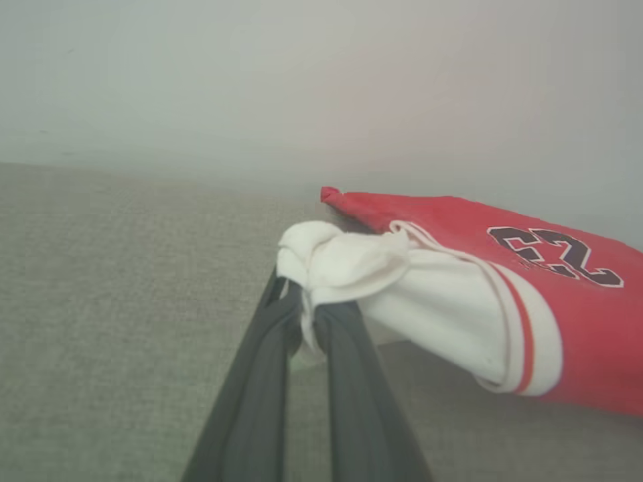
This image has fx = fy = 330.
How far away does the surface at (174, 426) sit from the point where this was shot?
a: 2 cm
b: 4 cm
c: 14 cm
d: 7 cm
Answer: c
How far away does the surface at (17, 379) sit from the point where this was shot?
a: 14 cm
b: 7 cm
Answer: a
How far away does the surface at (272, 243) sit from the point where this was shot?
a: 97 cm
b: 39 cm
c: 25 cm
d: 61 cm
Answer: c
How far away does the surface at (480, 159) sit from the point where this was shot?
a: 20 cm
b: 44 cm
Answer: b
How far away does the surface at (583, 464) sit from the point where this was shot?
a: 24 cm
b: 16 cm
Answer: b
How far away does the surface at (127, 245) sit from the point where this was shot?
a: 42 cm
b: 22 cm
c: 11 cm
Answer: b
